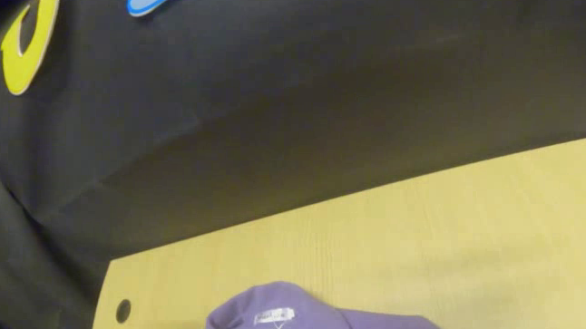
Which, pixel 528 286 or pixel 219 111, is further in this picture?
pixel 219 111

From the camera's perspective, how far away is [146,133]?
356mm

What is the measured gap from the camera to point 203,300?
1.183ft

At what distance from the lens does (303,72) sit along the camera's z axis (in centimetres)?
28.4

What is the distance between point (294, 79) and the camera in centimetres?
29.0

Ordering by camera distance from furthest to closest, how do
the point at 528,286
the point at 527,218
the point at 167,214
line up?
the point at 167,214 → the point at 527,218 → the point at 528,286

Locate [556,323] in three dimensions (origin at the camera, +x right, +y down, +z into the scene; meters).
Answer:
(0.217, 0.146, 0.132)

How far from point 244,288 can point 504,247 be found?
0.318m

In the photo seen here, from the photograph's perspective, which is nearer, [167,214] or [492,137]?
[492,137]

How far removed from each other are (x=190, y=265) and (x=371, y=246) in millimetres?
302

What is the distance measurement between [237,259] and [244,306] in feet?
0.347

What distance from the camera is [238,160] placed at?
374mm

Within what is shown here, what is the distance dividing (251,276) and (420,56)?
1.162ft

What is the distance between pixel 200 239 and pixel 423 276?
1.222ft

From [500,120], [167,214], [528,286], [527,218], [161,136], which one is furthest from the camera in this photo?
[167,214]

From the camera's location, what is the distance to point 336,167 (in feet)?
1.204

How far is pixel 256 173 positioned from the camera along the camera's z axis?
0.387 m

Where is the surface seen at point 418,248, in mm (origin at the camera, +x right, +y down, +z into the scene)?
(131, 100, 274)

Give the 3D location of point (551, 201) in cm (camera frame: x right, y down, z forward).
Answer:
(28.8, 3.4, 23.0)

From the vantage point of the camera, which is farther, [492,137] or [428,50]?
[492,137]

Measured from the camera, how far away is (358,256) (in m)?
0.304

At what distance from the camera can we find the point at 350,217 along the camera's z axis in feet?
1.179

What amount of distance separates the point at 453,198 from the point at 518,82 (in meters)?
0.181
